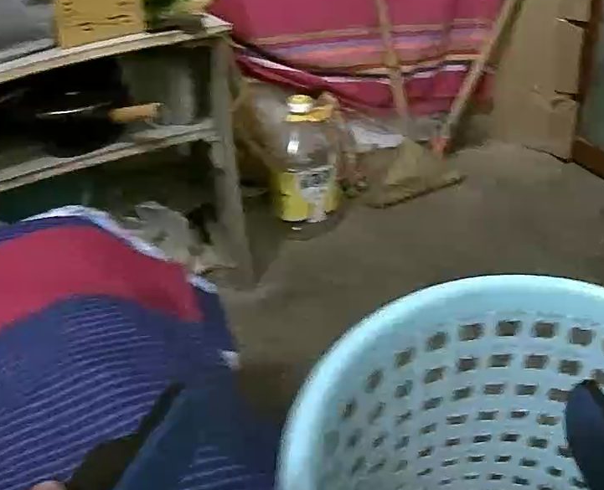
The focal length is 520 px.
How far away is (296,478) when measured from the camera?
0.172 metres

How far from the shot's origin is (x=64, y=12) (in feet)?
2.457

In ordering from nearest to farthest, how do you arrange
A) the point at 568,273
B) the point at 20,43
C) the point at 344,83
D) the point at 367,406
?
the point at 367,406
the point at 20,43
the point at 568,273
the point at 344,83

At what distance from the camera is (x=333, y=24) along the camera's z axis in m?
1.306

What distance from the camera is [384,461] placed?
286mm

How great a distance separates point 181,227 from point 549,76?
4.151ft

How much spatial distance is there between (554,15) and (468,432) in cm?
157.3

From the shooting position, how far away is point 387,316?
24.8 centimetres

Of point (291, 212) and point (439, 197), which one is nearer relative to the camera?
point (291, 212)

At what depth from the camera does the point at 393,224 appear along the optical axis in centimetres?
128.8

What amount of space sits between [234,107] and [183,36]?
38.0cm

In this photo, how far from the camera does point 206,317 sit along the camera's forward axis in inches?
15.66

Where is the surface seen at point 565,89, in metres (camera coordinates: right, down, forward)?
(0.850, -0.522, 1.487)

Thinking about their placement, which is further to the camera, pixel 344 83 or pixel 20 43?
pixel 344 83

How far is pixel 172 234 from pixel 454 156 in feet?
3.166

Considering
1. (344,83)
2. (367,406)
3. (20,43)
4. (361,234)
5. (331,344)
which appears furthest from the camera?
(344,83)

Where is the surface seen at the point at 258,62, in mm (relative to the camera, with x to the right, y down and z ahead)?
(-121, -467, 1275)

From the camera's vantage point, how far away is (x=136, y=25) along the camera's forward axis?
0.799m

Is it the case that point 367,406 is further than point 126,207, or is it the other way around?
point 126,207

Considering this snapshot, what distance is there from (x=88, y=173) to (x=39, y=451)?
93.9cm

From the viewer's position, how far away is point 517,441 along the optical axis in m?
0.317

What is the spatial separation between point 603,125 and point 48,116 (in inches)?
60.28

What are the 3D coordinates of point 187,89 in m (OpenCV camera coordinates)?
(-0.212, -0.277, 0.889)
